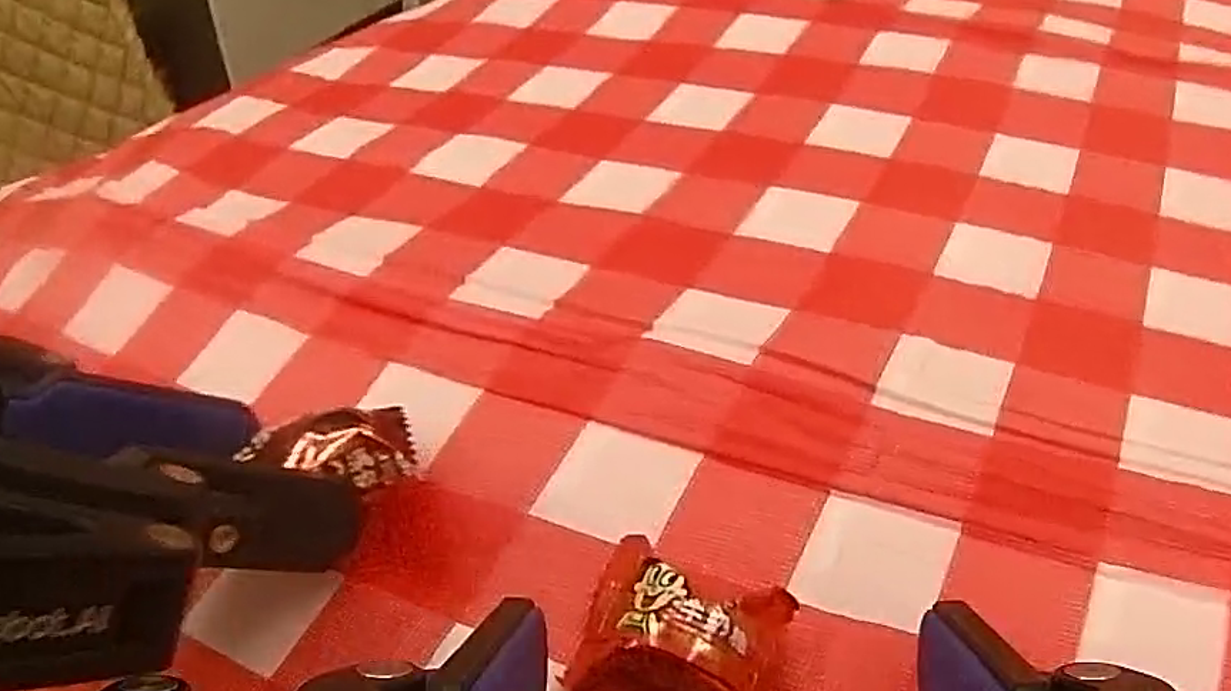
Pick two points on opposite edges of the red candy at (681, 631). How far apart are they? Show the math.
Actual span: about 3.3 cm
Edges: (590, 609), (776, 655)
Span in pixels = sqrt((776 - 590)^2 + (655 - 609)^2) = 192 px
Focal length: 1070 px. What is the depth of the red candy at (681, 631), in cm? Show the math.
Distance from the camera = focal length * actual span / span in pixels = 1070 * 3.3 / 192 = 18.4 cm
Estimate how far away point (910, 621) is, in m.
0.18
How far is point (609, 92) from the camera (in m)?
0.35
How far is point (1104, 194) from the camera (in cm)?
29.1
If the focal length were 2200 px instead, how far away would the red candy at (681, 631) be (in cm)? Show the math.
Distance from the camera = focal length * actual span / span in pixels = 2200 * 3.3 / 192 = 37.8 cm
